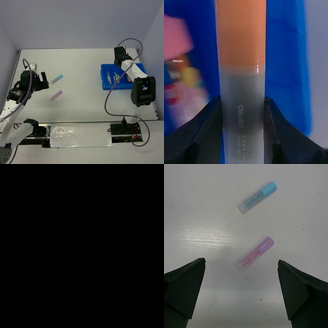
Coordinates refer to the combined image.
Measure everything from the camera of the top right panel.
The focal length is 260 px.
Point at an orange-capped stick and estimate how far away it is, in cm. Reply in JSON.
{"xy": [240, 79], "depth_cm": 12.8}
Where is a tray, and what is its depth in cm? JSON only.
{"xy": [294, 39], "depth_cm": 27.1}
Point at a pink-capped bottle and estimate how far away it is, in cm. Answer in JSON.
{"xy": [165, 49], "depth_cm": 21.5}
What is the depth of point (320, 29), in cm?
33.7
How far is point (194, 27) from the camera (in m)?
0.249
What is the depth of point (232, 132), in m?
0.140
